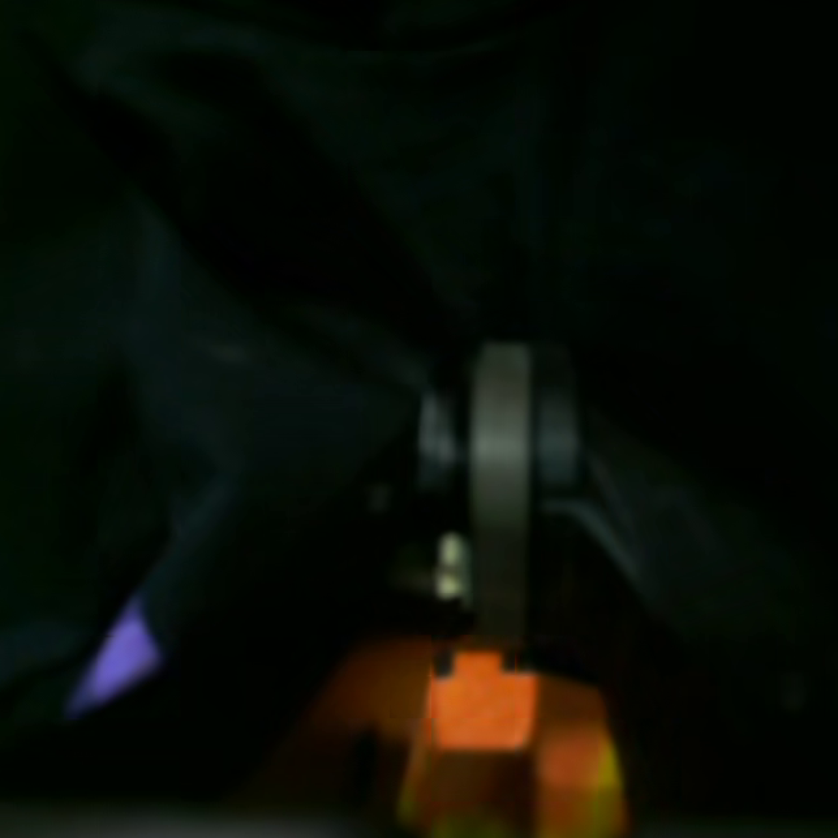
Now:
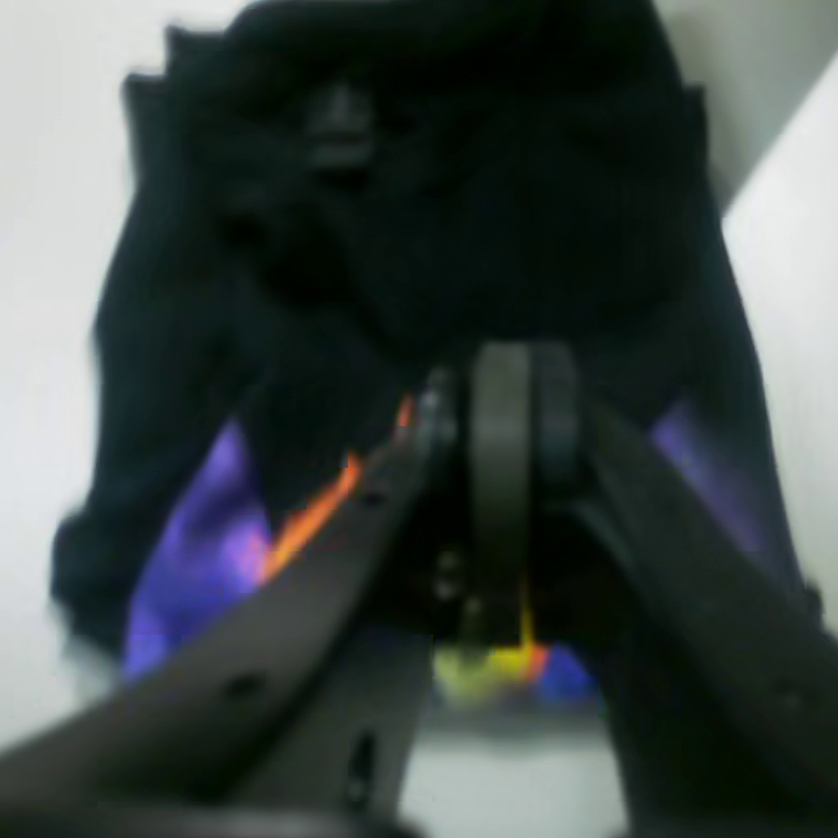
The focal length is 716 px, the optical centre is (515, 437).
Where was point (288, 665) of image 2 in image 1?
on the gripper
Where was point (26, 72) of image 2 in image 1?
out of view
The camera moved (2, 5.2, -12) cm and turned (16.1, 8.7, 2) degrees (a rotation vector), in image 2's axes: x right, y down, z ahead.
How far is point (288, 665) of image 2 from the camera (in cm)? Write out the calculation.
Same point in image 1: it moves with the camera, so can't triangulate
Depth by eye ≈ 6.1 cm
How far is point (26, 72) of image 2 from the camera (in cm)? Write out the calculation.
Same point in image 1: out of view, so can't triangulate
Depth by eye ≈ 26.3 cm
